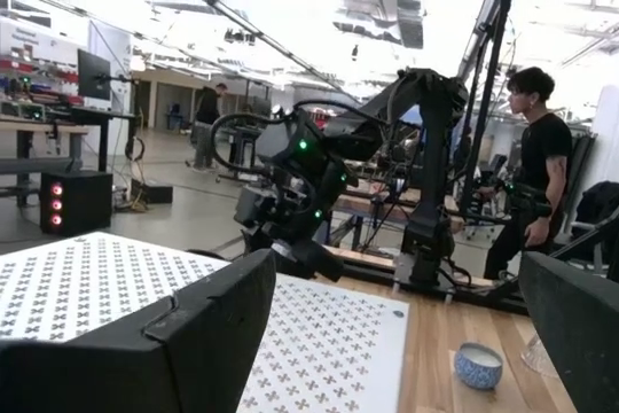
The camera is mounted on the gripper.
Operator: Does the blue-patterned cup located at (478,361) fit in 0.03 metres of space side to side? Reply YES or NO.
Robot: NO
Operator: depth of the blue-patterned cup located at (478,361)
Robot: Estimated at 48 centimetres.
